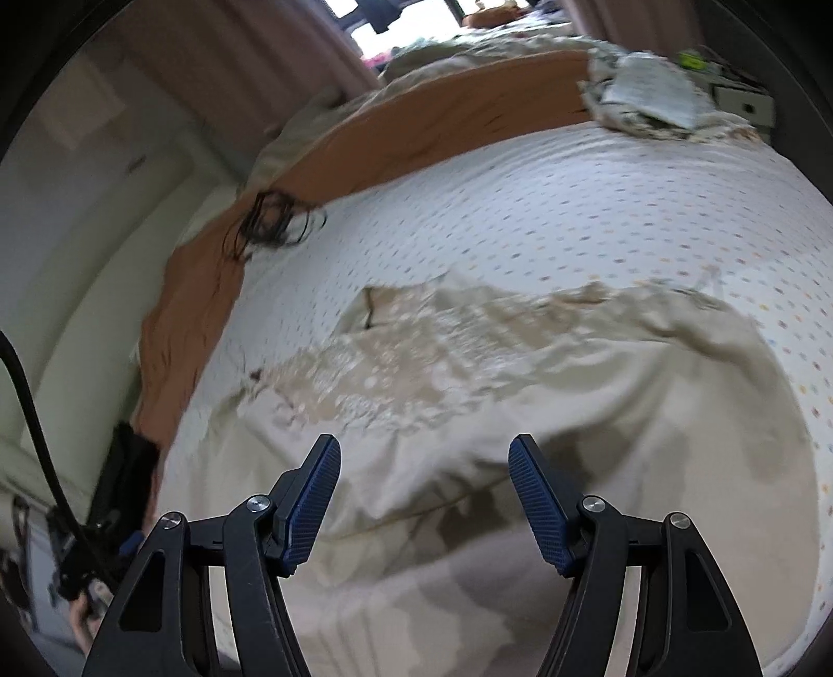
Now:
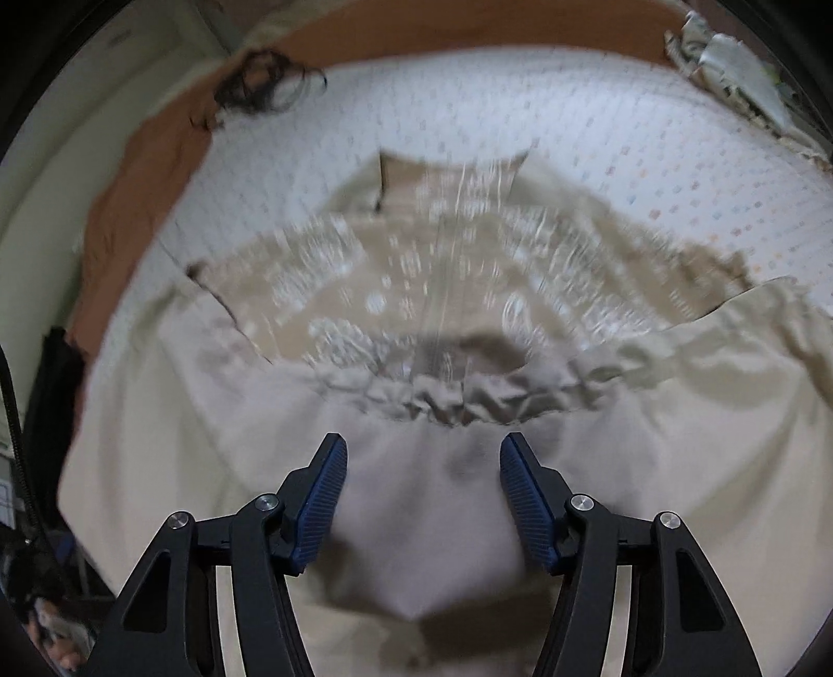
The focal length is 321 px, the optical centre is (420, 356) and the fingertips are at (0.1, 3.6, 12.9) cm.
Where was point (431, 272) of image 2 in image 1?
[398, 359]
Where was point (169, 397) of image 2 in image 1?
[249, 454]
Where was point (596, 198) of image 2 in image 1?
[490, 288]
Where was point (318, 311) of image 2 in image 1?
[340, 391]
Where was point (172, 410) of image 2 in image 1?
[250, 464]
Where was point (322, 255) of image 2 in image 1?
[338, 359]
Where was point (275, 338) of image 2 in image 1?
[317, 410]
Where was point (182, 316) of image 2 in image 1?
[253, 404]
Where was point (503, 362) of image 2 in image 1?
[433, 399]
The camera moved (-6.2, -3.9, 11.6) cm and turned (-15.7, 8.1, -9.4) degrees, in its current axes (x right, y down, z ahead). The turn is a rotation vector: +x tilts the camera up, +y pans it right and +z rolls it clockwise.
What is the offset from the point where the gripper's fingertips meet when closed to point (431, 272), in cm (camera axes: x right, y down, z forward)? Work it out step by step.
Match in image 1: (398, 359)
Lens distortion: small
With the camera's turn undone = (398, 359) rotated by (15.7, -8.1, 9.4) degrees = (357, 261)
Disparity in x = 357 - 431 = -74 px
Pixels from centre = 357 - 420 = -63 px
Depth = (focal length * move right - pixels from centre * move ahead) / disparity = (321 * (-6.2) - (-63) * 11.6) / (-74) = (-1990.2 - (-730.8)) / (-74) = -1259.4 / (-74) = 17.0 cm
Right of the camera ≈ 0.6 cm
Down from the camera ≈ -4.6 cm
Offset = (right, down, depth) - fingertips = (0.6, -4.6, 17.0) - (0.1, 3.6, 12.9) = (0.5, -8.2, 4.1) cm
If I closed now, would that point be between the fingertips? no
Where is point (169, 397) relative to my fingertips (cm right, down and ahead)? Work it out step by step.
Match in image 1: (249, 454)
Lens distortion: too large to triangulate
Depth ≈ 18.2 cm
Right of the camera ≈ -18.5 cm
Down from the camera ≈ 3.0 cm
Offset = (right, down, depth) - fingertips = (-18.5, 3.0, 18.2) - (0.1, 3.6, 12.9) = (-18.6, -0.6, 5.3) cm
If I closed now, would that point be between the fingertips? no
